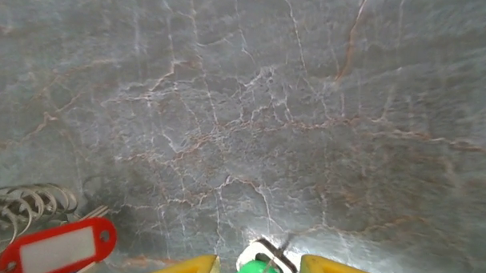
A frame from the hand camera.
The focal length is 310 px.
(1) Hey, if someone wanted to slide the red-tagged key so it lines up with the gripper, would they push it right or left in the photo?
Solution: right
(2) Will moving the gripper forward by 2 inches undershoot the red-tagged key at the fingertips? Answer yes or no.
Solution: no
